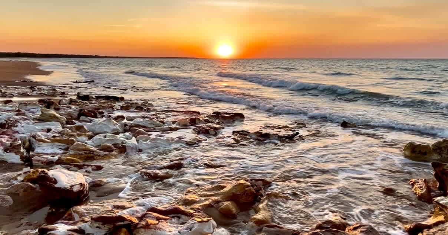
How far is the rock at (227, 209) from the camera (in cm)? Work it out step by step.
Endpoints: (217, 209), (239, 209)
Physical size ≈ 25.4 cm
Size in pixels = 239 - 217 = 22 px
Focal length ≈ 310 px
Distance = focal length * physical size / size in pixels = 310 * 25.4 / 22 = 357.9 cm
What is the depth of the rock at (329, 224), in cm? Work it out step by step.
Endpoints: (316, 224), (349, 225)
Physical size ≈ 34.0 cm
Size in pixels = sqrt((349 - 316)^2 + (225 - 224)^2) = 33 px
Distance = focal length * physical size / size in pixels = 310 * 34.0 / 33 = 319.4 cm
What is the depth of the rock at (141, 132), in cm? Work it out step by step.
Endpoints: (133, 135), (148, 133)
Physical size ≈ 34.6 cm
Size in pixels = sqrt((148 - 133)^2 + (135 - 133)^2) = 15 px
Distance = focal length * physical size / size in pixels = 310 * 34.6 / 15 = 715.1 cm
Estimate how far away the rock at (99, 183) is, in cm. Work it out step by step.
Endpoints: (88, 184), (108, 181)
Physical size ≈ 27.3 cm
Size in pixels = sqrt((108 - 88)^2 + (184 - 181)^2) = 20 px
Distance = focal length * physical size / size in pixels = 310 * 27.3 / 20 = 423.1 cm
